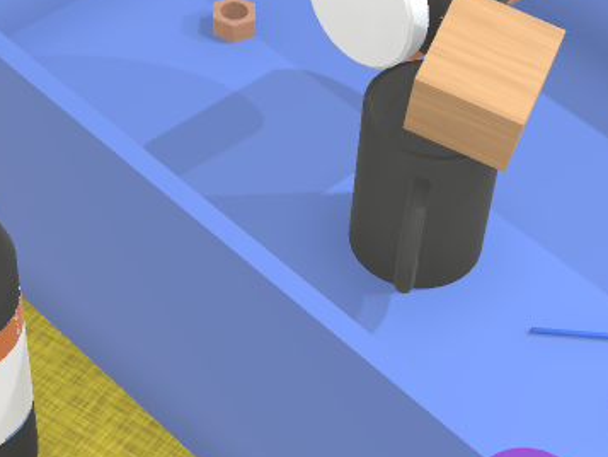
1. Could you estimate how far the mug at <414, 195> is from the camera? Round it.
Depth: 0.78m.
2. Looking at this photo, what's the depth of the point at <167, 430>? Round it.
Close to 0.78m.
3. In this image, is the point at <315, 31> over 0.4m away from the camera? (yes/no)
yes
